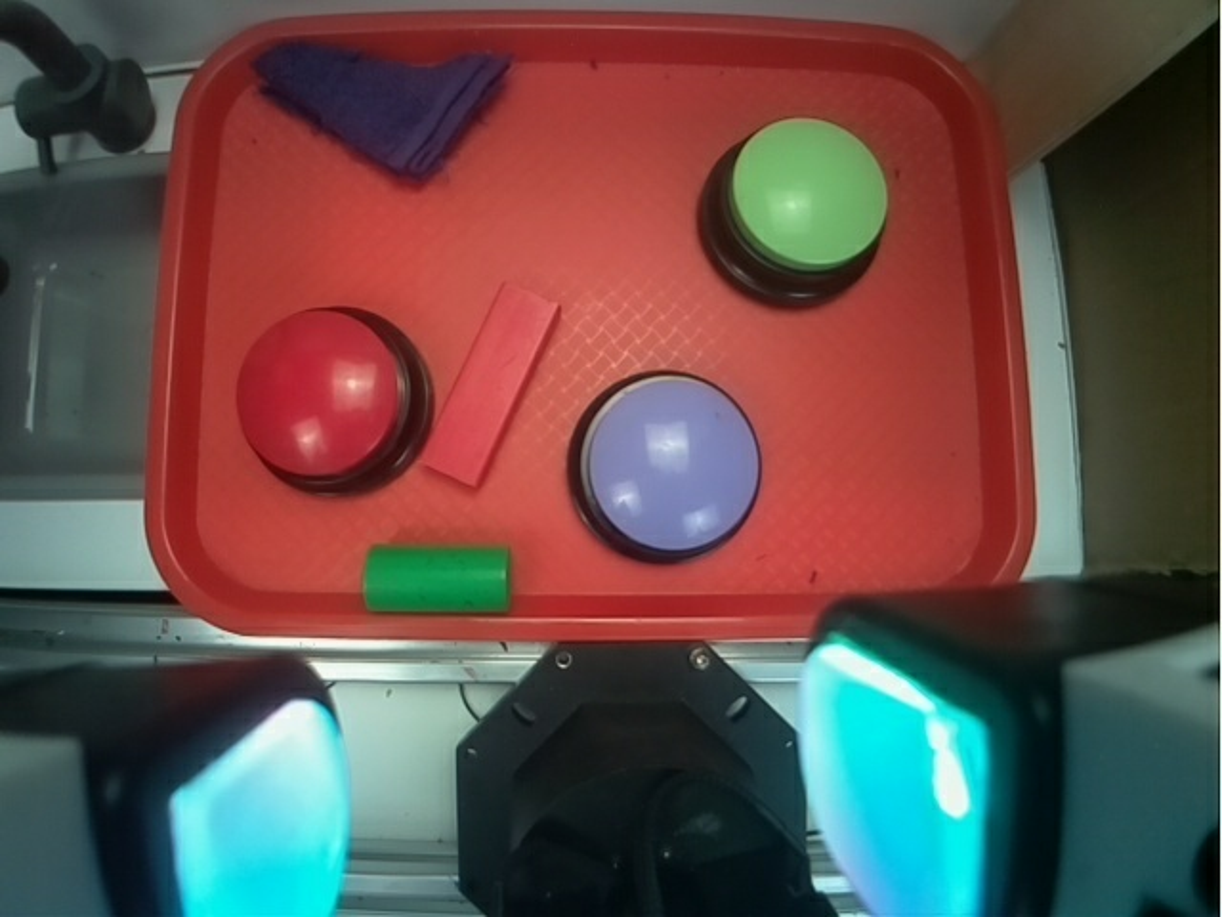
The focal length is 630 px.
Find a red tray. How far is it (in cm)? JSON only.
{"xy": [884, 396], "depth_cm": 30.5}
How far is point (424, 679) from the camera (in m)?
0.289
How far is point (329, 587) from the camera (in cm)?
28.8
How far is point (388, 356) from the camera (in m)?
0.266
